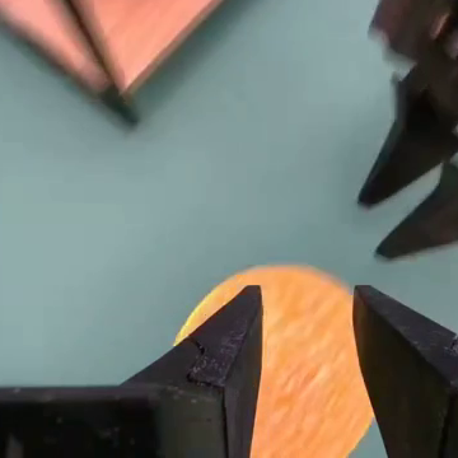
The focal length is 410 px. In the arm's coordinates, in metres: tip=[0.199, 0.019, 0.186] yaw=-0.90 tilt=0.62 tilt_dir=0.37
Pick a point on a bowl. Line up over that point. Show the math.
Bowl: pixel (286, 363)
Where the gripper would land: (232, 322)
Error right in the image ≈ 0.029 m
Error up in the image ≈ -0.026 m
Image right, in the arm's axes = (cos(yaw), sin(yaw)) = (cos(-0.90), sin(-0.90)) = (0.622, -0.783)
Image up, in the arm's axes = (-sin(yaw), cos(yaw)) = (0.783, 0.622)
Move = error right * image right + error up * image up = 0.029 * (0.622, -0.783) + (-0.026) * (0.783, 0.622) = (-0.002, -0.039) m
Target = tip + move = (0.199, 0.019) + (-0.002, -0.039) = (0.197, -0.020) m
Distance to move = sqrt((-0.002)^2 + (-0.039)^2) = 0.039 m
Lined up to begin with (within 0.02 m)? 0.039 >= 0.02, so no
